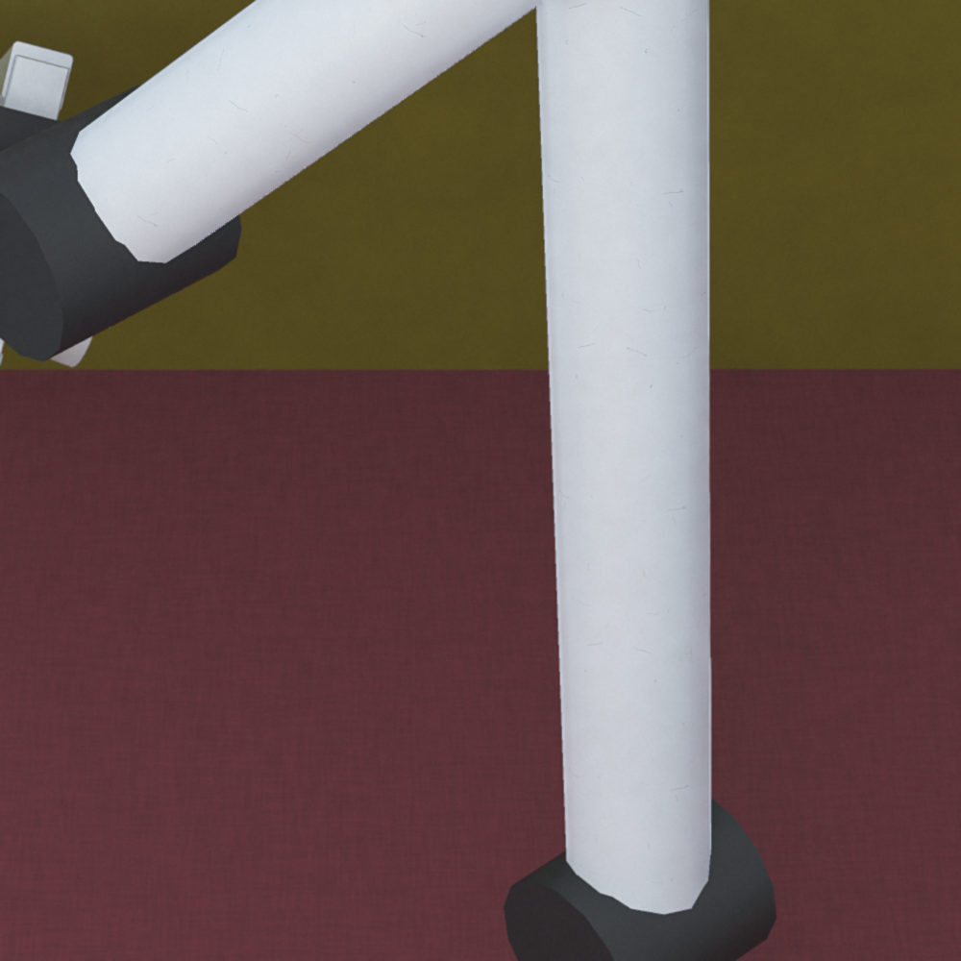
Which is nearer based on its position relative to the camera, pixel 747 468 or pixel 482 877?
pixel 482 877

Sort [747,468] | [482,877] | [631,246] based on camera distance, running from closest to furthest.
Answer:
[631,246] → [482,877] → [747,468]

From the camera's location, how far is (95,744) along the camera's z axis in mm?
1529

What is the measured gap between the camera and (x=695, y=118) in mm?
1079

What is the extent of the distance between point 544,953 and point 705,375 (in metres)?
0.242

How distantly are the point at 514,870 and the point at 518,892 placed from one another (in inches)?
8.09

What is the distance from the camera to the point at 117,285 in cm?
114.8

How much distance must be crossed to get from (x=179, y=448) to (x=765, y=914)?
45.9 cm

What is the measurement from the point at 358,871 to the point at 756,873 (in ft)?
0.803

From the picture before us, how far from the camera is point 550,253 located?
1.116 m

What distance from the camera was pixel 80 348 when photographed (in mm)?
1463

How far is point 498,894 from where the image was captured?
1.477 meters

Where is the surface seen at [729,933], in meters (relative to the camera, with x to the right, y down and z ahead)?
(0.083, 0.150, 1.280)

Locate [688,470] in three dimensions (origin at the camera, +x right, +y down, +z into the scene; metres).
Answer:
(0.062, -0.003, 1.153)

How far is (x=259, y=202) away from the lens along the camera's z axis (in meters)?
1.631

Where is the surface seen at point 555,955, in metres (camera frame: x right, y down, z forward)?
(0.025, 0.157, 1.280)

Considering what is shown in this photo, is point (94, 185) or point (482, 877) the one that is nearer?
point (94, 185)

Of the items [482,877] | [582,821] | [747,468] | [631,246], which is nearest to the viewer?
[631,246]

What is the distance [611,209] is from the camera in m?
1.086

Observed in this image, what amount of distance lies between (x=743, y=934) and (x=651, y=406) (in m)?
0.234

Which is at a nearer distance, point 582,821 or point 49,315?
point 49,315

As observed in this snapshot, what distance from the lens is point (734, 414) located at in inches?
66.17

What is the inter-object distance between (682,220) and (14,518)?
0.591 m
